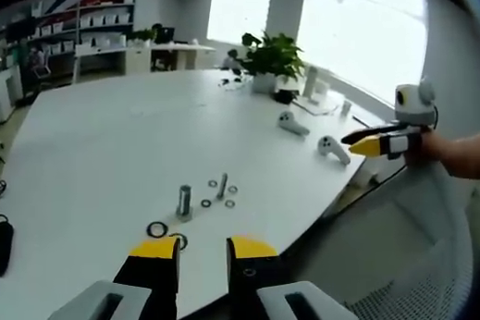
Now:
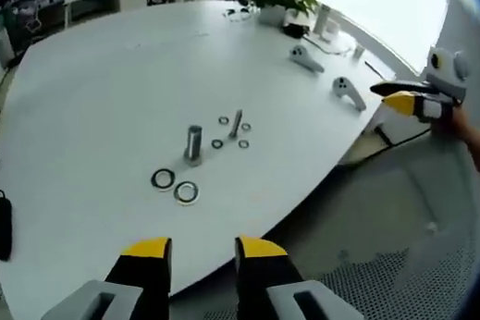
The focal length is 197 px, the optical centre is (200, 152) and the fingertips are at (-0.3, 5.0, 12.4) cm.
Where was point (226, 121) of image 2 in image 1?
[214, 184]
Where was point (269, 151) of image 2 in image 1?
[254, 209]
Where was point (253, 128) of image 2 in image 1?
[240, 190]
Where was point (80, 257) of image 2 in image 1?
[73, 285]
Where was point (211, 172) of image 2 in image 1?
[200, 227]
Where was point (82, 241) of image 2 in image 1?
[78, 273]
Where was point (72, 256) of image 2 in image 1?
[66, 284]
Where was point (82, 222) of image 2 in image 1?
[80, 257]
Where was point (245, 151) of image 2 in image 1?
[231, 209]
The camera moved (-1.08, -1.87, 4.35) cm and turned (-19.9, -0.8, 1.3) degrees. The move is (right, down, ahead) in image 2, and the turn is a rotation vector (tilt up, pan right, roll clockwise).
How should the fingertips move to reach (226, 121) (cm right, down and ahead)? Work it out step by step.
In image 1: (214, 184)
Lens distortion: small
Corrected for the turn = (214, 184) rotated by (19.9, 0.8, -1.3) degrees = (217, 115)
Disparity in x = 217 - 226 = -9 px, too small to triangulate
Depth ≈ 35.8 cm
Right of the camera = (x - centre x) × depth / focal length = (226 - 200) × 35.8 / 197 = 4.7 cm
Down from the camera = (y - centre y) × depth / focal length = (121 - 152) × 35.8 / 197 = -5.6 cm
From the fingertips = (right, down, depth) - fingertips = (4.7, -5.6, 35.8) - (-0.3, 5.0, 12.4) = (5.0, -10.6, 23.4) cm
Between the fingers? no
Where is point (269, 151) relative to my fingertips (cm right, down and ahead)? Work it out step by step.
In image 1: (254, 209)
Lens distortion: small
Corrected for the turn = (254, 209) rotated by (19.9, 0.8, -1.3) degrees = (255, 138)
Disparity in x = 255 - 269 = -14 px
Pixels from centre = 255 - 200 = 55 px
Depth = (focal length × move right - pixels from centre × move ahead) / disparity = (197 × (-1.08) - 55 × 4.35) / (-14) = (-212.76 - 239.25) / (-14) = -452.01 / (-14) = 32.3 cm
Right of the camera ≈ 11.8 cm
Down from the camera ≈ -0.1 cm
From the fingertips = (right, down, depth) - fingertips = (11.8, -0.1, 32.3) - (-0.3, 5.0, 12.4) = (12.1, -5.1, 19.9) cm
Between the fingers? no
